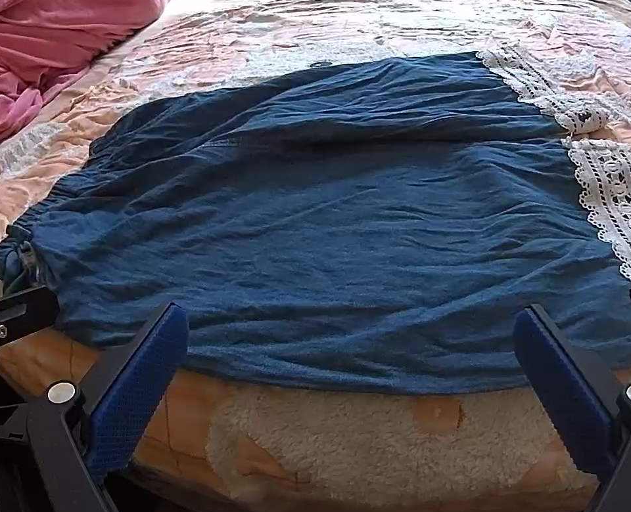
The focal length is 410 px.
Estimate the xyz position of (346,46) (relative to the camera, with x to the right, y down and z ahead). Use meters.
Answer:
(0.040, -0.294, 0.514)

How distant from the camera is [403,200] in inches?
10.42

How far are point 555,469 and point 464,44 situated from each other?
0.523 metres

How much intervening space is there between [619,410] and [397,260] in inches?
6.64

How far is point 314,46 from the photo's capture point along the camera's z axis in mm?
542

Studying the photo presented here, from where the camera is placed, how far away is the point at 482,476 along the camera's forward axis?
16.8 centimetres

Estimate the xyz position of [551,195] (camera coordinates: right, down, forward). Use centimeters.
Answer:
(16.5, -3.8, 24.5)

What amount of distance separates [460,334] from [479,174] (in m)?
0.130

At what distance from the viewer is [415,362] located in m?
0.184

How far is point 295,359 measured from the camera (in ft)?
0.650

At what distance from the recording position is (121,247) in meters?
0.257

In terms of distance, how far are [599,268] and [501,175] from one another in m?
0.098

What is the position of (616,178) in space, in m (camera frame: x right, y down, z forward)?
(0.225, -0.051, 0.238)

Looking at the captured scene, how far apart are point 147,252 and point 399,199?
0.175 meters

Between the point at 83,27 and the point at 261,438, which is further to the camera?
the point at 83,27

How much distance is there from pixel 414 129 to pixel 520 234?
129mm

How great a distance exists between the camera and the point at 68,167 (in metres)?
0.395

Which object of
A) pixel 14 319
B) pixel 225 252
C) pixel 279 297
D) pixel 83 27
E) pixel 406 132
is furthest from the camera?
pixel 83 27

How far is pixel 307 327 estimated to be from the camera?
0.680 feet

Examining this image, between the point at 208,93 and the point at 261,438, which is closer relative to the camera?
the point at 261,438

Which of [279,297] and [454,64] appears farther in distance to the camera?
[454,64]

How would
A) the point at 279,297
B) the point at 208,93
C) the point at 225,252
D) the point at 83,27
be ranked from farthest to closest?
1. the point at 83,27
2. the point at 208,93
3. the point at 225,252
4. the point at 279,297

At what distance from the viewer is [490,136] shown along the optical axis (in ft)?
0.970
